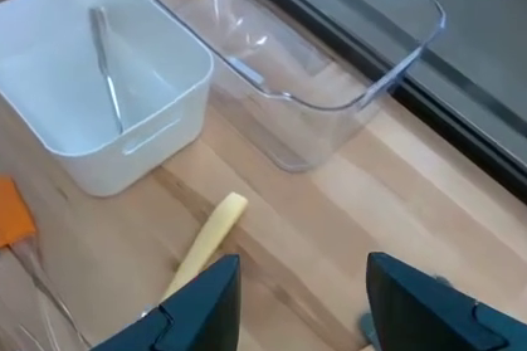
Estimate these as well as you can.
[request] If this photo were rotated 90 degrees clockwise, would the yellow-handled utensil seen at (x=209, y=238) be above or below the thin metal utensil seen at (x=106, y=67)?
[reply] below
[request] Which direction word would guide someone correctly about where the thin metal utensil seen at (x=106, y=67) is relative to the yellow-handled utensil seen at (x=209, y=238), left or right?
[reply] left
